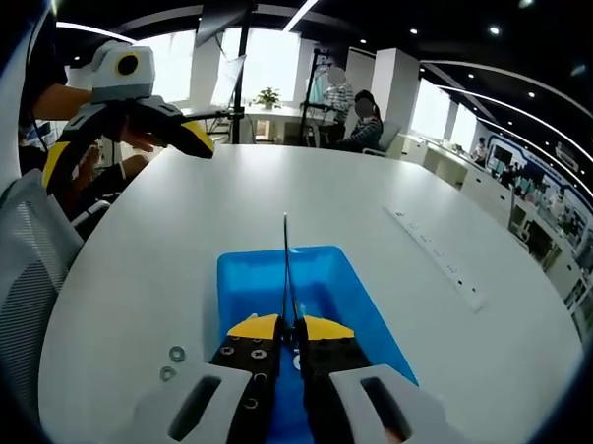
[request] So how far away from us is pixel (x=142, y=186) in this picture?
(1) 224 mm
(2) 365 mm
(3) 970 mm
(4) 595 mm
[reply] (2) 365 mm
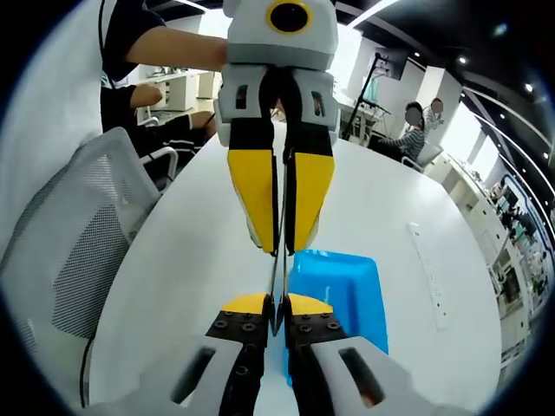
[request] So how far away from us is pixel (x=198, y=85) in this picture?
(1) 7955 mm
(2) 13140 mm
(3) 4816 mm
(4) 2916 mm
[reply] (4) 2916 mm
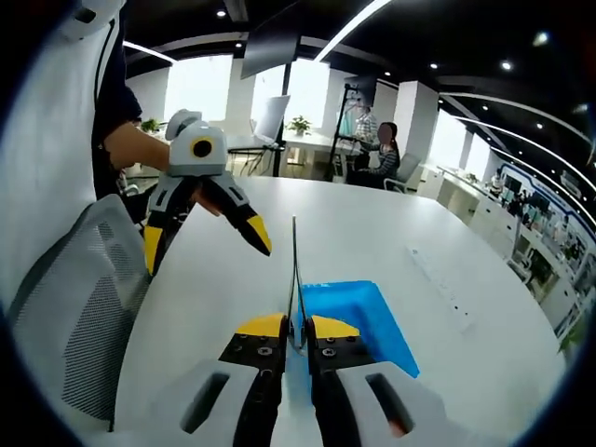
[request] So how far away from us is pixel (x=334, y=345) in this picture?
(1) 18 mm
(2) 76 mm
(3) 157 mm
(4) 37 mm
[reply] (2) 76 mm
